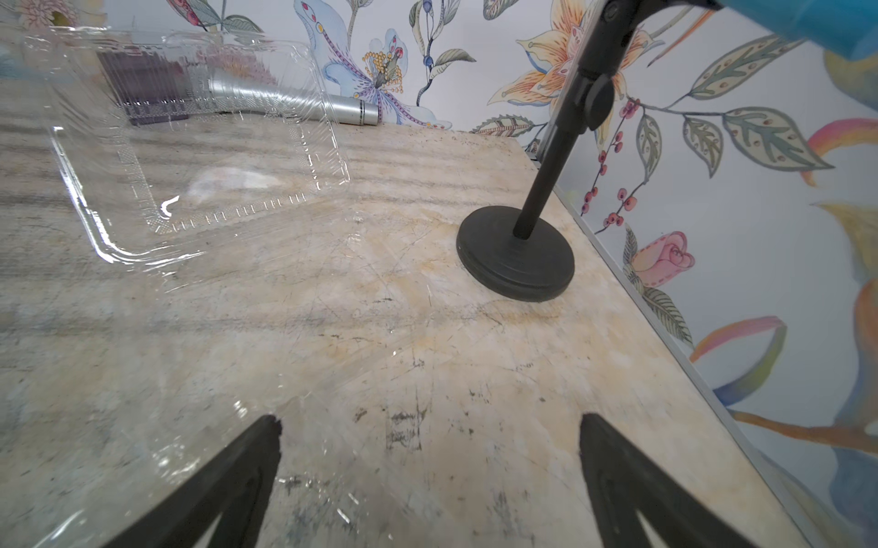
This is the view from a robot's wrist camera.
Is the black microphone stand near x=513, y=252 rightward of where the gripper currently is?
yes
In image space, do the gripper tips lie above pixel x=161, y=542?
yes
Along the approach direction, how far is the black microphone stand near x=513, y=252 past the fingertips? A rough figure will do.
approx. 8 in
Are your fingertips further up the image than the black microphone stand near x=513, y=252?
no
